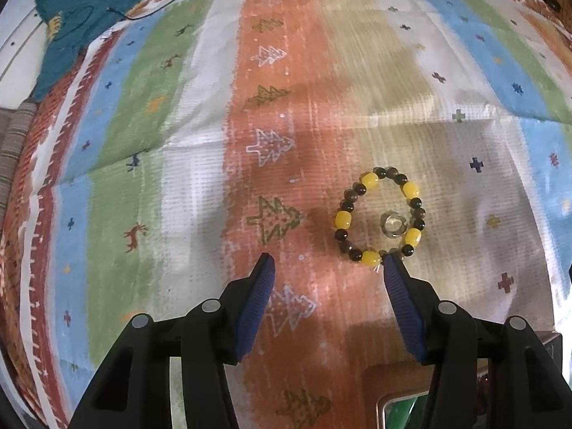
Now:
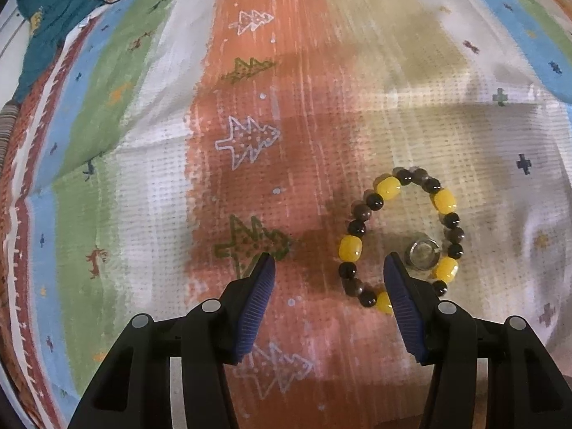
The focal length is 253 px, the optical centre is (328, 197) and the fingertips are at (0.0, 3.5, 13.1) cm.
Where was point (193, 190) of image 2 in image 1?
[228, 180]
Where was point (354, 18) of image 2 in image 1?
[348, 56]
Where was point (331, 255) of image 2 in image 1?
[330, 225]
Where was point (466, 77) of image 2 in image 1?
[431, 102]
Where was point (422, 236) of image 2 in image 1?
[394, 214]
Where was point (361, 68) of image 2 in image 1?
[352, 97]
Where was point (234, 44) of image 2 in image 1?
[257, 74]
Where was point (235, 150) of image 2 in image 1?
[261, 153]
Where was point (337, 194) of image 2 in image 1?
[334, 184]
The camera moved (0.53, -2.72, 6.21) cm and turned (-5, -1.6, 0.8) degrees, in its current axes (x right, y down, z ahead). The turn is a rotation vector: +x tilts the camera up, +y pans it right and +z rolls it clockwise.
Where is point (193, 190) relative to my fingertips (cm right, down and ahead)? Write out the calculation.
In image 1: (228, 180)
Lens distortion: too large to triangulate
Estimated depth ~ 14.0 cm
Right of the camera ~ -8.3 cm
Down from the camera ~ -0.4 cm
Offset = (right, down, depth) - fingertips = (-8.3, -0.4, 14.0) - (0.0, 3.5, 13.1) = (-8.3, -3.9, 0.9) cm
Is that point where the fingertips would close? no
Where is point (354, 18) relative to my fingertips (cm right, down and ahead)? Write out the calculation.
In image 1: (348, 56)
Lens distortion: too large to triangulate
Estimated depth ~ 18.0 cm
Right of the camera ~ 2.2 cm
Down from the camera ~ -15.6 cm
Offset = (right, down, depth) - fingertips = (2.2, -15.6, 18.0) - (0.0, 3.5, 13.1) = (2.2, -19.1, 4.9) cm
Is that point where the fingertips would close? no
